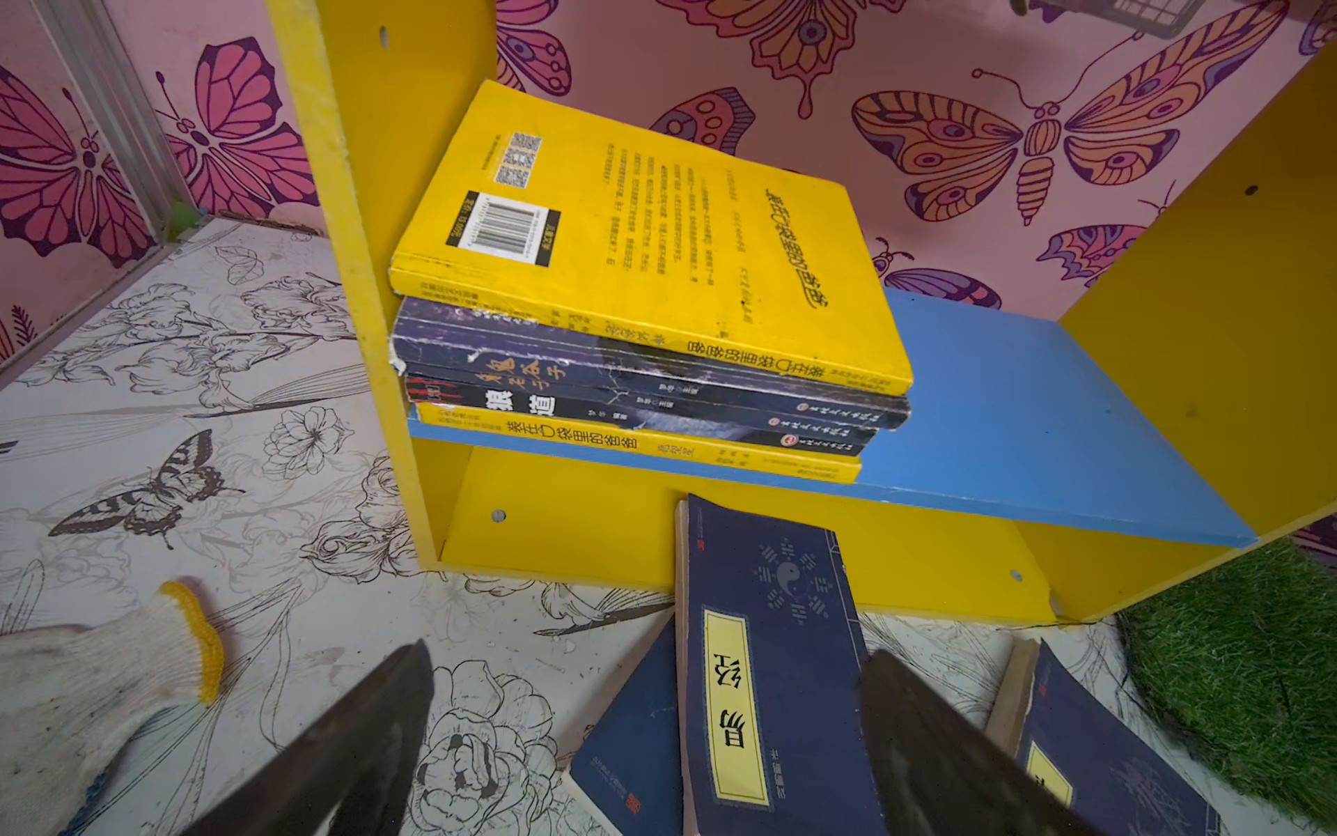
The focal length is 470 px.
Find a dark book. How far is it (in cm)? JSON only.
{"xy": [443, 335], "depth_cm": 16.4}
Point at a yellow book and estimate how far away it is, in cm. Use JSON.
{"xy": [592, 224], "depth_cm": 19.7}
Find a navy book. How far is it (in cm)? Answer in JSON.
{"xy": [624, 773], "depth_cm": 24.4}
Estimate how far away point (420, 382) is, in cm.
18.5
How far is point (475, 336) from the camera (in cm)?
16.7
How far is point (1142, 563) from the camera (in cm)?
33.7
